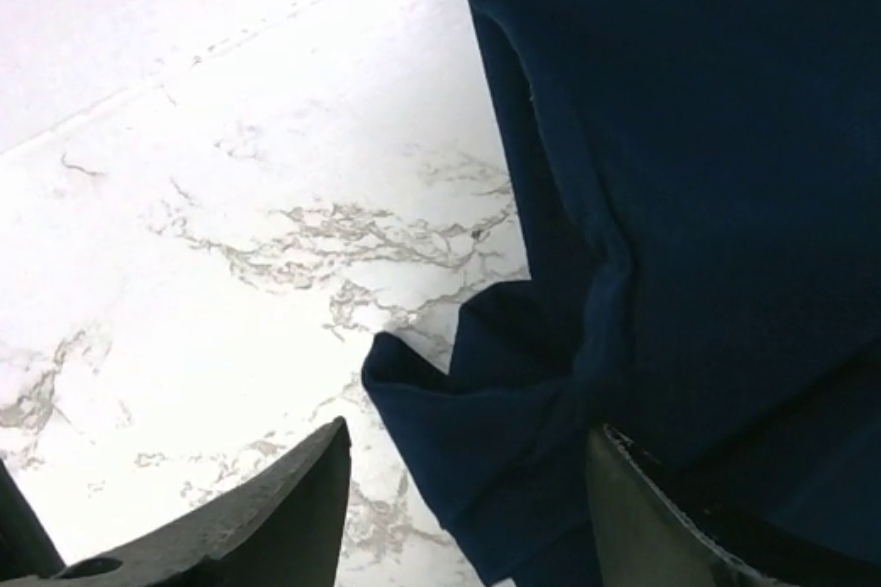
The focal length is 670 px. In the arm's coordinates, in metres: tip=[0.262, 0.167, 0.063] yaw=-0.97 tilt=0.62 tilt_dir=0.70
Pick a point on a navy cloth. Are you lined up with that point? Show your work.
Navy cloth: pixel (763, 136)
Where the gripper would land if it went straight down: (476, 396)
Error right in the picture ≈ 0.069 m
Error up in the picture ≈ 0.067 m
Picture right, in the arm's axes = (cos(yaw), sin(yaw)) = (cos(-0.97), sin(-0.97)) = (0.565, -0.825)
Picture up, in the arm's axes = (-sin(yaw), cos(yaw)) = (0.825, 0.565)
Move = error right × picture right + error up × picture up = 0.069 × (0.565, -0.825) + 0.067 × (0.825, 0.565) = (0.094, -0.019) m
New position = tip + move = (0.262, 0.167) + (0.094, -0.019) = (0.356, 0.148) m
Length of the move = √(0.094² + (-0.019)²) = 0.096 m
Lined up (within 0.02 m)? 0.096 ≥ 0.02, so no
